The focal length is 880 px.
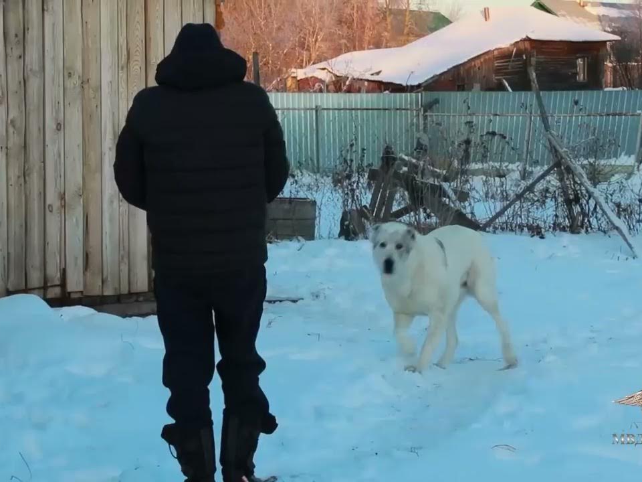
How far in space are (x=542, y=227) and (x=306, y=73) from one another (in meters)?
20.8

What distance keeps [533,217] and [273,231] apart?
11.7ft

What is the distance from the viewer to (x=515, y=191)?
42.3 feet

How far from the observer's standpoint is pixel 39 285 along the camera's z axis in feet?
23.7

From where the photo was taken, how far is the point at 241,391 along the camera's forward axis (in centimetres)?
389

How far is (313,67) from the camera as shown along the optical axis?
106 feet

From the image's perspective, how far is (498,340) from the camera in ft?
23.2

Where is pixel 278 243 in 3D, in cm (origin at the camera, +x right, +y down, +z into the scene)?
(-55, 3, 1145)

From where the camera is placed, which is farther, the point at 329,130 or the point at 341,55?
the point at 341,55

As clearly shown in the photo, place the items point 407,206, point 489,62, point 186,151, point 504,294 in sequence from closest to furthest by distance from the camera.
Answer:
point 186,151 < point 504,294 < point 407,206 < point 489,62

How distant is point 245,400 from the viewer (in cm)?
390

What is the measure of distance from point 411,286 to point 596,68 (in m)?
31.8

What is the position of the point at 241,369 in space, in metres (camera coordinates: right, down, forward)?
(-0.35, 0.56, 3.88)

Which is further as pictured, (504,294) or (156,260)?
(504,294)

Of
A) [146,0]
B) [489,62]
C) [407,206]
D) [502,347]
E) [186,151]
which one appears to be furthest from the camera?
[489,62]

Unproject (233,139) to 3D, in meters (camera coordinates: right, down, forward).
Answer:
(-0.36, -0.42, 3.63)

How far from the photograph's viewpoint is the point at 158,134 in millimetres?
3592

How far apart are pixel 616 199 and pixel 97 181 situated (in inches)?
330

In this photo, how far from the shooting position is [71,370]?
221 inches

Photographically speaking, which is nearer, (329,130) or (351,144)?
(351,144)

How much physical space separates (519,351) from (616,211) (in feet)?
19.5

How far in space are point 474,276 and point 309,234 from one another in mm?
5430

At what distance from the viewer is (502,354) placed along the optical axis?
21.0 ft
